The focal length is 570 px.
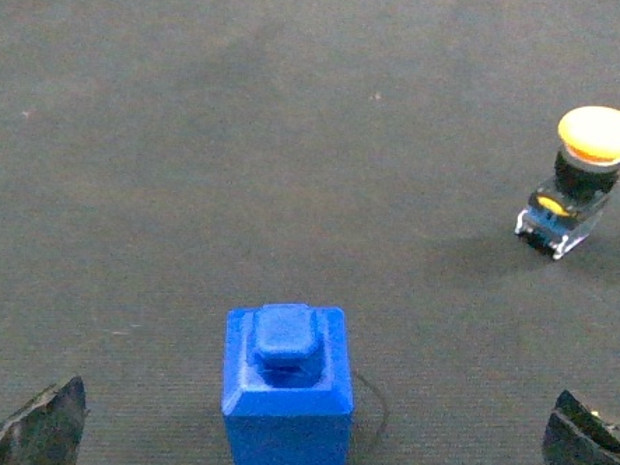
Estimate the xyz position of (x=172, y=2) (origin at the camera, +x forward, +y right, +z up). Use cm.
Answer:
(62.6, -14.9, 24.9)

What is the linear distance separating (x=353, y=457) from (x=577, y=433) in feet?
0.572

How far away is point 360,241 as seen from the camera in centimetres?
35.2

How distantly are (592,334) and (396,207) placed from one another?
0.136m

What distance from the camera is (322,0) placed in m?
0.627

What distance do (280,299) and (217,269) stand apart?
0.045m

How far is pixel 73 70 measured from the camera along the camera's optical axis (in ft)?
1.696

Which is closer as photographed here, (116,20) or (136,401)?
(136,401)

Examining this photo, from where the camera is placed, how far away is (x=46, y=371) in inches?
11.02

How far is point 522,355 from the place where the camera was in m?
0.294

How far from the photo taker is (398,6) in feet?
2.025

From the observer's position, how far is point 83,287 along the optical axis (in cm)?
32.3

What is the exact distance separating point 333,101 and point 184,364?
0.273 meters

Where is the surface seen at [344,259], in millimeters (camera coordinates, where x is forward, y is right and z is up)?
(341, 20, -17)

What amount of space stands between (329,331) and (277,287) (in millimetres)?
114

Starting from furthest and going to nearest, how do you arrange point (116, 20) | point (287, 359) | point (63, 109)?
point (116, 20), point (63, 109), point (287, 359)

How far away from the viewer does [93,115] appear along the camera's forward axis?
18.11 inches

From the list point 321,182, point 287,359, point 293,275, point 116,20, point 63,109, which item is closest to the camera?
point 287,359

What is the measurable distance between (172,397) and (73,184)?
0.196m

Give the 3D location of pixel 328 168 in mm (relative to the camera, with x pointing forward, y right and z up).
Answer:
(409, 12, 44)

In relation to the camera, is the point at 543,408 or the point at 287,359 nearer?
the point at 287,359

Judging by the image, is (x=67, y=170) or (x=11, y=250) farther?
(x=67, y=170)

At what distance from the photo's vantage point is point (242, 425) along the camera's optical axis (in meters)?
0.199
